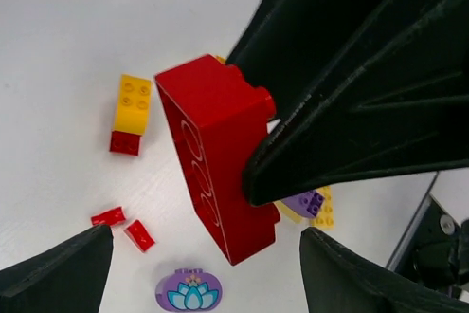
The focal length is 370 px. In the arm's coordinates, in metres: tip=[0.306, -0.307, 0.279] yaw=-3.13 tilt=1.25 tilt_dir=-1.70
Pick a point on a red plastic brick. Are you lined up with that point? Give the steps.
Red plastic brick: pixel (217, 115)
Going straight down, the gripper lands at: (203, 233)
Error right in the image: about -0.021 m (measured parallel to the ground, though from here the point appears right of the landing spot)
Error up in the image: about 0.013 m
Image right, in the arm's axes = (cos(yaw), sin(yaw)) = (cos(-3.13), sin(-3.13)) = (-1.000, -0.012)
Image up, in the arm's axes = (-sin(yaw), cos(yaw)) = (0.012, -1.000)
Move = error right * image right + error up * image up = -0.021 * (-1.000, -0.012) + 0.013 * (0.012, -1.000) = (0.021, -0.013) m
New position = tip + move = (0.306, -0.307) + (0.021, -0.013) = (0.327, -0.320) m
Length of the move = sqrt(0.021^2 + (-0.013)^2) = 0.025 m
Lined up (within 0.02 m)? 0.025 >= 0.02, so no
